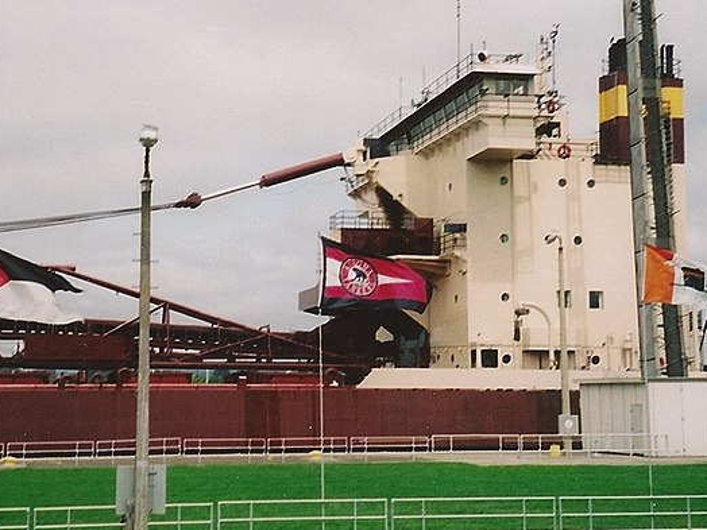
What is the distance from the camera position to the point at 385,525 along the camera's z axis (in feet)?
67.2

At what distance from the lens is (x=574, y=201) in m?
48.9

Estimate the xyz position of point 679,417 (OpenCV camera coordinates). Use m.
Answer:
(10.42, 4.87, 37.84)

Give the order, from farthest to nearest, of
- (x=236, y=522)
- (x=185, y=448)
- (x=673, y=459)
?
(x=185, y=448) → (x=673, y=459) → (x=236, y=522)

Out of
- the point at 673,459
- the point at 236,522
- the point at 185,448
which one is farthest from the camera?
the point at 185,448

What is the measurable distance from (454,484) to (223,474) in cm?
774

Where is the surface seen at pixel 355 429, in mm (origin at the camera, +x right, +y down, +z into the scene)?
(78, 6308, 45340)

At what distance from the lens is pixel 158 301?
44889 millimetres

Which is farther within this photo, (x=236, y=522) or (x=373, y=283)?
(x=373, y=283)

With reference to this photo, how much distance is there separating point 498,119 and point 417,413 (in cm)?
1173

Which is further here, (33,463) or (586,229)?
(586,229)

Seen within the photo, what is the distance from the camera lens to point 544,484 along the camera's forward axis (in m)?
28.6

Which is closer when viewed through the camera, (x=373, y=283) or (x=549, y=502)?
(x=549, y=502)

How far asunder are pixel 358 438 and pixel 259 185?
25527 mm

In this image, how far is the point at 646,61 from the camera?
38.8 meters

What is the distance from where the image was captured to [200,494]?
1060 inches

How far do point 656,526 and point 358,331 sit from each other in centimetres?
3158

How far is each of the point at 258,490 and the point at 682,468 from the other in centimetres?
1228

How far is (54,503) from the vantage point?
24848 millimetres

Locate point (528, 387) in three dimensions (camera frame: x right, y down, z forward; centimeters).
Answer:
(686, 481, 4638)

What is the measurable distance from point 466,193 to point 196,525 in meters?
28.8

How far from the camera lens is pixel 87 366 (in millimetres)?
45031

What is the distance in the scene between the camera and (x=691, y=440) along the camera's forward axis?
3781cm
